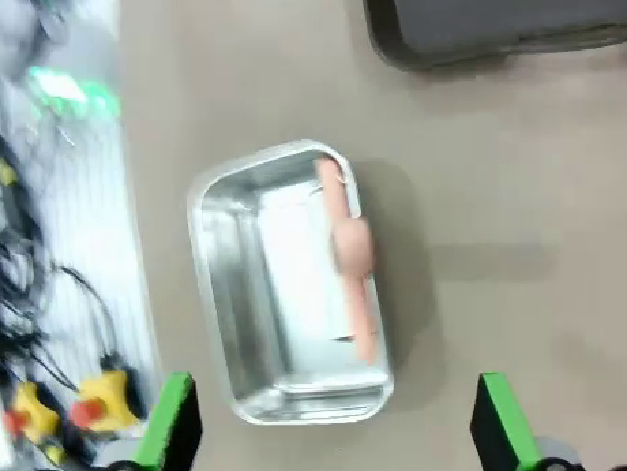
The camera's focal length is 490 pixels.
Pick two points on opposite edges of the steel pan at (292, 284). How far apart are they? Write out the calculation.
Physical size ≈ 18.9 cm
Edges: (262, 152), (313, 421)
Size in pixels = √((313 − 262)² + (421 − 152)²) = 274 px
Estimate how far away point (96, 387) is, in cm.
60.8
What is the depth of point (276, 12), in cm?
38.7
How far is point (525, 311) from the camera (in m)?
0.327
